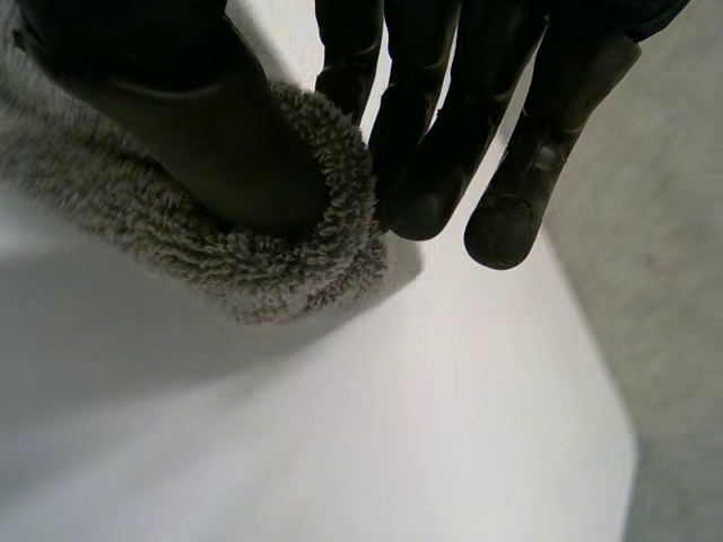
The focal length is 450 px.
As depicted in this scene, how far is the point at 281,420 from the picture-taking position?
0.729ft

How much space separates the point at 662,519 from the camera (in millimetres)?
626

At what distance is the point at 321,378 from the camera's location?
0.245 m

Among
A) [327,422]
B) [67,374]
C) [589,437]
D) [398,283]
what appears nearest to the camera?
[67,374]

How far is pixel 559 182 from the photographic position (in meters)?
0.615

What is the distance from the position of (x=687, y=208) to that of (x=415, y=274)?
1.366ft

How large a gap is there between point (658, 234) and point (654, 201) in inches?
1.64

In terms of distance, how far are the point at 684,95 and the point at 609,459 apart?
436 millimetres

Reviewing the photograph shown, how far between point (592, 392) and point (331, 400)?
44.3 centimetres

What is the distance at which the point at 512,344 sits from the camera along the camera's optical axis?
0.429 m

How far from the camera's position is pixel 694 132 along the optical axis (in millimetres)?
516

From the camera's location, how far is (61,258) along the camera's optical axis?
0.172 m

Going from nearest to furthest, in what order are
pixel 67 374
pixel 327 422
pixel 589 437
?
pixel 67 374
pixel 327 422
pixel 589 437

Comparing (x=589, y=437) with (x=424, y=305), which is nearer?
(x=424, y=305)

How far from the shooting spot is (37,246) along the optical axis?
0.547 ft

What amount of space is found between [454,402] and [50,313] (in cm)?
26.4

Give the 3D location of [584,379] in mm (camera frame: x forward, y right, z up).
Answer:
(547, 281, -140)

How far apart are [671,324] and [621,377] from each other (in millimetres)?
101

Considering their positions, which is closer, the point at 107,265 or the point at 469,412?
the point at 107,265

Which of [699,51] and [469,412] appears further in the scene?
[699,51]

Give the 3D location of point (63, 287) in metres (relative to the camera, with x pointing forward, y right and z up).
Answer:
(0.169, -0.112, -0.008)

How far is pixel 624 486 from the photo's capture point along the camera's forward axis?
53.3cm

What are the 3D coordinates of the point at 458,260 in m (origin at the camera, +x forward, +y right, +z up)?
(0.407, 0.092, 0.006)
